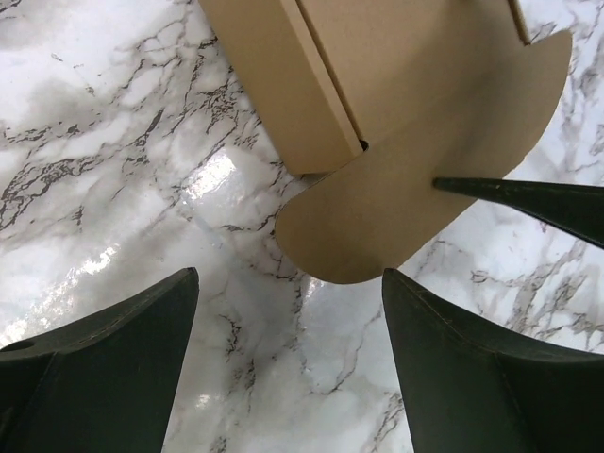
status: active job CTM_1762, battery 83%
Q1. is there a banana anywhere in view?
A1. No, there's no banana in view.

Q2. How far is the surface at (x=248, y=147) away from the paper box located at (x=396, y=85), in centimetres? Answer in a sentence.
A2. It's about 8 cm.

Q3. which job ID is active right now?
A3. CTM_1762

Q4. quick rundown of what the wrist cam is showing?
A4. A brown cardboard box with its rounded flap open sits on a marble-patterned surface, with dark gripper fingers at the bottom and a dark pointed tool touching the flap.

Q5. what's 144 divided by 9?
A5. 144 divided by 9 is 16.

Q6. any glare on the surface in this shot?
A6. yes, a few bright spots

Q7. Depth check: which is nearer the camera, the surface at (x=248, y=147) or the paper box located at (x=396, y=85)? Answer in a sentence.
A7. The paper box located at (x=396, y=85) is nearer.

